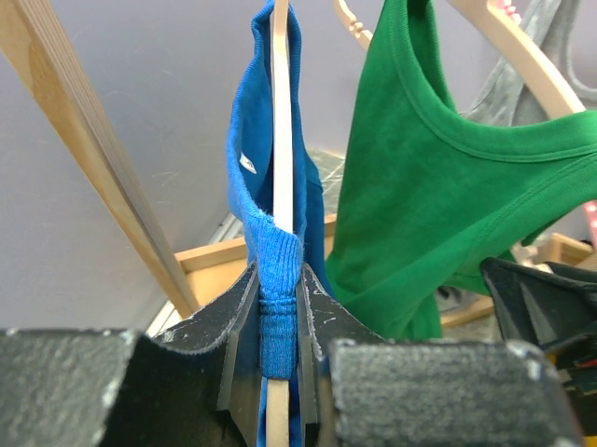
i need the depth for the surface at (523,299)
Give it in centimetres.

24.2 cm

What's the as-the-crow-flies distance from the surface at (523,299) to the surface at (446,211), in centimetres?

11.1 cm

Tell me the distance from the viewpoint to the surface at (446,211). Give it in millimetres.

333 mm

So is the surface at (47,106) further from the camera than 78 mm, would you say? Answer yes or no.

Yes

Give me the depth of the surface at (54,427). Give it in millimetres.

29 mm

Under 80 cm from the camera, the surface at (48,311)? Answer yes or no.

Yes

